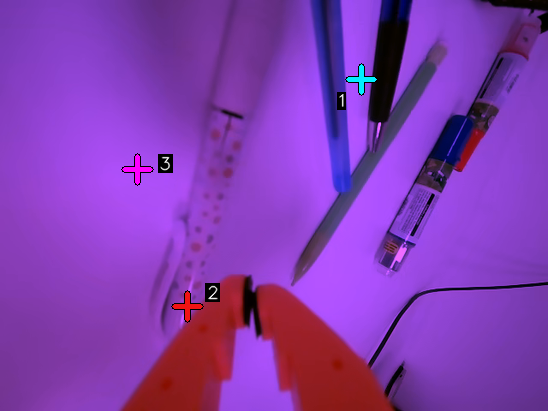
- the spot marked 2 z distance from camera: 9.6 centimeters
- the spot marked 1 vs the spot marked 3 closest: The spot marked 3
